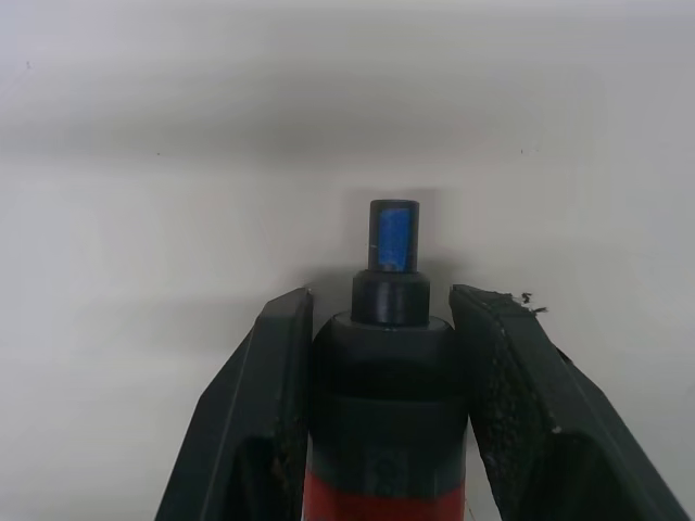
From the look of it, the surface at (x=432, y=481) is 0.078 metres from the camera.
The distance of the surface at (x=350, y=39) from the surface at (x=432, y=481) is about 0.099 metres.
Relative to the camera, the surface at (x=316, y=87) sits at a depth of 0.103 metres.
